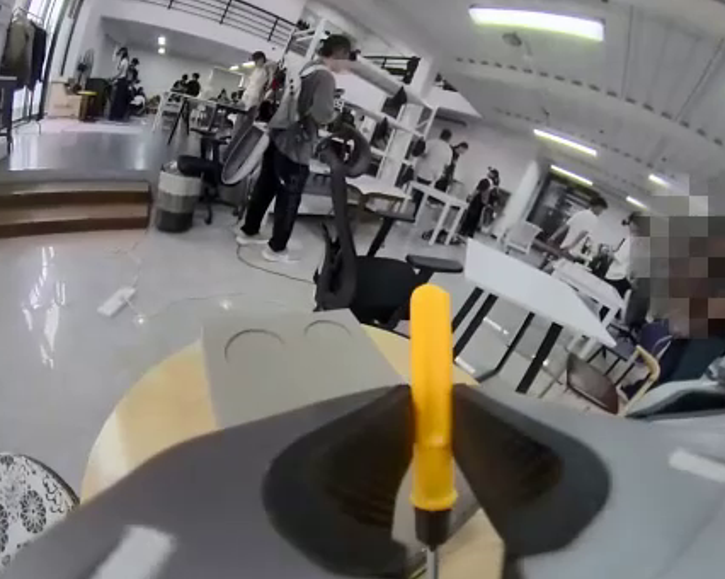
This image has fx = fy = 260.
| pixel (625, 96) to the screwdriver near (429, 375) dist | 3.96 meters |
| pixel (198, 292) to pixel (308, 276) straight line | 0.81 meters |
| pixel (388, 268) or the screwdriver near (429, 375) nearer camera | the screwdriver near (429, 375) |
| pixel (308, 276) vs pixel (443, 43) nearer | pixel (308, 276) |
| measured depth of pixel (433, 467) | 0.10 meters |
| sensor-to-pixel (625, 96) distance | 1.46 meters |
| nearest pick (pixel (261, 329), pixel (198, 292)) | pixel (261, 329) |
